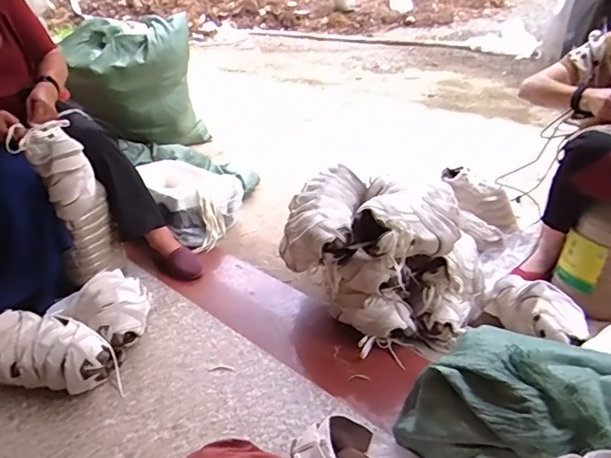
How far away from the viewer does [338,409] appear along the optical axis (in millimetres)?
1001

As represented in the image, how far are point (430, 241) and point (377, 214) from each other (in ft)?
0.410

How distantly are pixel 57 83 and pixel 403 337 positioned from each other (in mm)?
1183

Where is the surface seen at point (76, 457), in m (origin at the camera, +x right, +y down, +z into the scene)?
(-0.461, 0.460, 0.947)

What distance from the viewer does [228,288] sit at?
1.349 m

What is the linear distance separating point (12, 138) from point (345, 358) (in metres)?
0.981

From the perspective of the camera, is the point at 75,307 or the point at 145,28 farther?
the point at 145,28

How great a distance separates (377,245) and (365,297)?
5.58 inches

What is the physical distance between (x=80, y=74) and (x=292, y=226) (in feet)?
4.494

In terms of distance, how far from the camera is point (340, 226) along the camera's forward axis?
1.080 meters

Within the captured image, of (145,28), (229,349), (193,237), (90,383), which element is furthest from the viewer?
(145,28)

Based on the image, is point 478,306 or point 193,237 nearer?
point 478,306

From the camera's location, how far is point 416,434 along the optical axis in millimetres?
818

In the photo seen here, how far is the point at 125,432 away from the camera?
984mm

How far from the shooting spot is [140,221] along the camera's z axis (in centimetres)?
137.6

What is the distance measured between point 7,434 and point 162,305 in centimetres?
44.8

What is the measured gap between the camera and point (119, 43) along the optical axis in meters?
2.061

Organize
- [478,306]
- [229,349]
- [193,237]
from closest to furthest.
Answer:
[229,349] → [478,306] → [193,237]

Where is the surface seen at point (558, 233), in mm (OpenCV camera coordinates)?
(679, 11, 1331)

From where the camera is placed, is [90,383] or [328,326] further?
[328,326]

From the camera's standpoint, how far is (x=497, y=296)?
1236mm

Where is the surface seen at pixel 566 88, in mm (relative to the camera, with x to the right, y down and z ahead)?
(724, -390, 1378)

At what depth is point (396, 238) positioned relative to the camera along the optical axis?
101.5 centimetres
